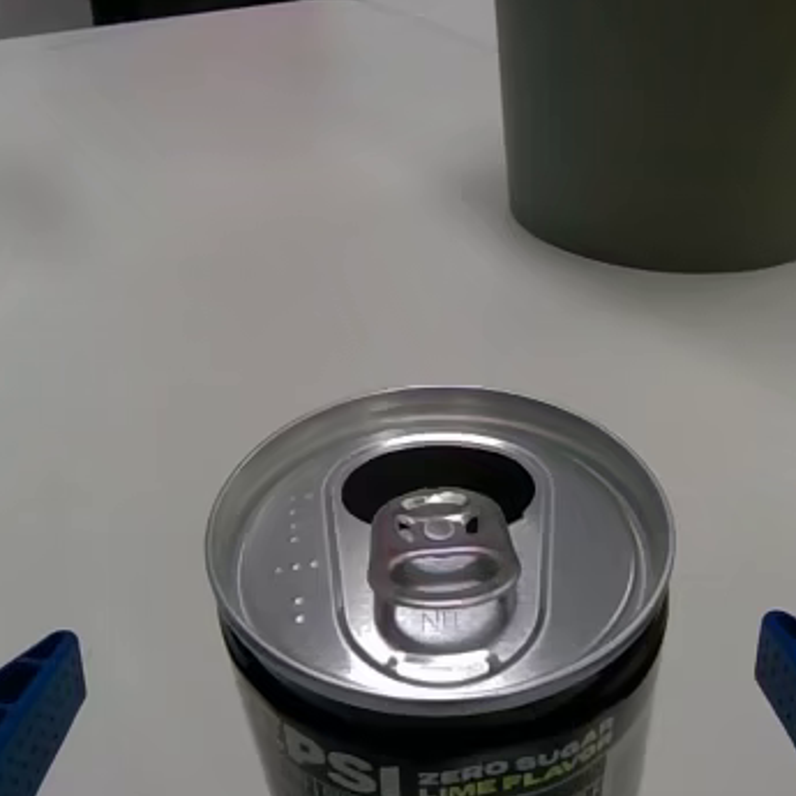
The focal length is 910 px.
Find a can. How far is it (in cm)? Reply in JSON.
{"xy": [446, 670], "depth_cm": 8.7}
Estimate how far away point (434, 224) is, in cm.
43.1
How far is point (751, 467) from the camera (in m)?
0.28
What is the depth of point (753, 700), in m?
0.20
